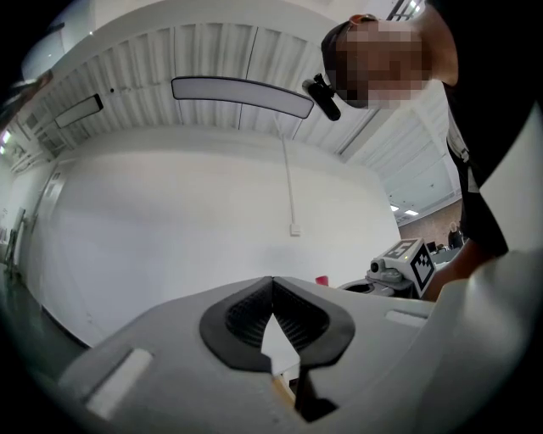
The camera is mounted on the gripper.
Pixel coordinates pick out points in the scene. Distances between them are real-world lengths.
Question: If I drew a straight line from the spot at pixel column 366, row 141 to the spot at pixel column 278, row 208, how long would it be?
Answer: around 1.79 m

Question: So how far away from us is the spot at pixel column 293, row 275 in this picture?
Answer: around 0.99 m

Question: Give the depth of the spot at pixel column 334, row 231 relative to the camera.
Answer: around 1.30 m

Question: Between the spot at pixel column 334, row 231 and the spot at pixel column 323, row 236, what's the distance?
Answer: around 0.17 m

